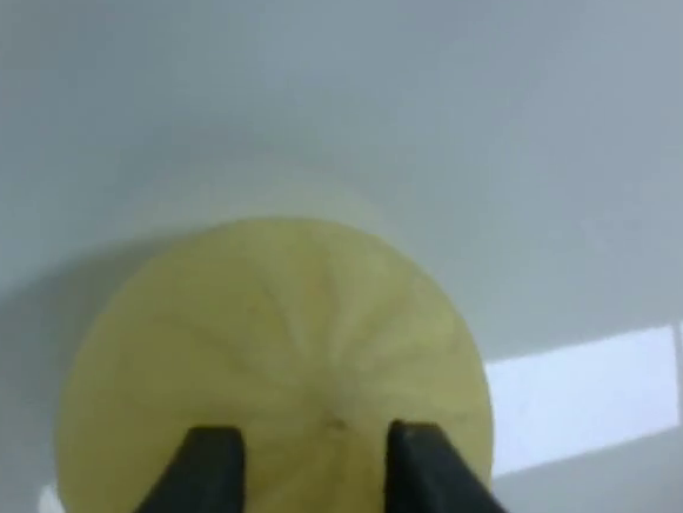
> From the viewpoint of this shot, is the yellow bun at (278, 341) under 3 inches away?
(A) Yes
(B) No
B
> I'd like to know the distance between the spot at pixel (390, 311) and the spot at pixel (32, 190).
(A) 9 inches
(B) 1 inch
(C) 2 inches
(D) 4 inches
C
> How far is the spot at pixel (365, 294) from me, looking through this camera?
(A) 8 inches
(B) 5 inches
B
